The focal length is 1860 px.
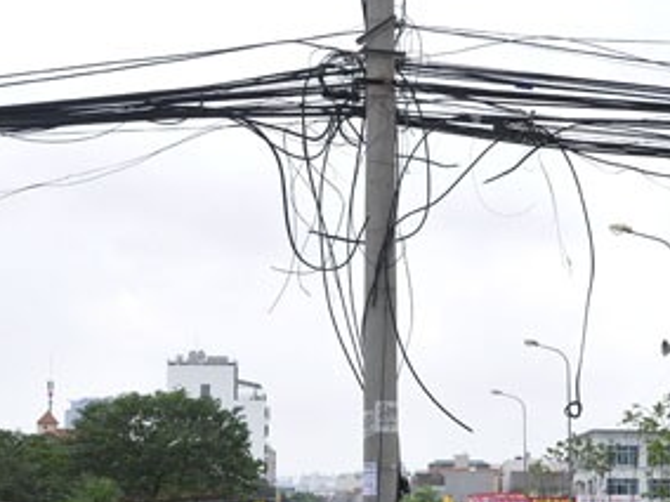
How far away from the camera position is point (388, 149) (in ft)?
47.7

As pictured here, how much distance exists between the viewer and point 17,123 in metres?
17.0

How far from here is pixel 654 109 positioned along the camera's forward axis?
17345mm

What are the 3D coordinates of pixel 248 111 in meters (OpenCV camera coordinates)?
(-0.77, -1.25, 16.85)

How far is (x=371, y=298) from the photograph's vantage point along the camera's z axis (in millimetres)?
14387

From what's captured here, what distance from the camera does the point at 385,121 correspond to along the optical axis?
14579 millimetres

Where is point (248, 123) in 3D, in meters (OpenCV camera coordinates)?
(-0.77, -1.15, 16.91)

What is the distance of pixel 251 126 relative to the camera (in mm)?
16927

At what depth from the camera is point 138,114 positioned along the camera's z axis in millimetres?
16937

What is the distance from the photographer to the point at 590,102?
1737 cm

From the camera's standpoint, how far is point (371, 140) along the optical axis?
47.7 ft

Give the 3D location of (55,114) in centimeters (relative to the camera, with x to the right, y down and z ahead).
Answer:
(-251, -123, 1693)
